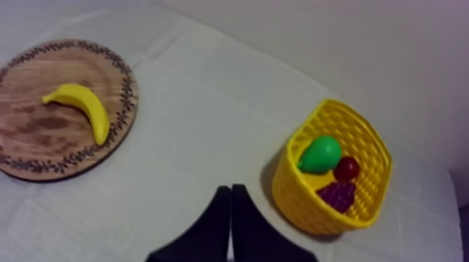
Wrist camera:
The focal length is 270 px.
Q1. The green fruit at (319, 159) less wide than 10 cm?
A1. Yes

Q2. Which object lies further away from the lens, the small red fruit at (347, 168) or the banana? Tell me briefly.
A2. the small red fruit

